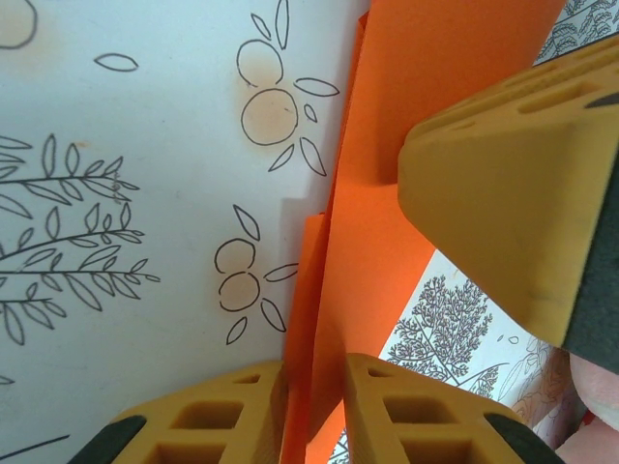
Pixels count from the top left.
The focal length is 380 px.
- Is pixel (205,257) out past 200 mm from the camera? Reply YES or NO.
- NO
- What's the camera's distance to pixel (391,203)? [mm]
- approx. 93 mm
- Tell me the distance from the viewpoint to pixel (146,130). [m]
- approx. 0.065 m
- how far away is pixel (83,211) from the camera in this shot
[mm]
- approx. 63 mm
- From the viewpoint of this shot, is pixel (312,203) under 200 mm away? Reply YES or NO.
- YES
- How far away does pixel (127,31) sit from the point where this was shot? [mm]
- approx. 60 mm
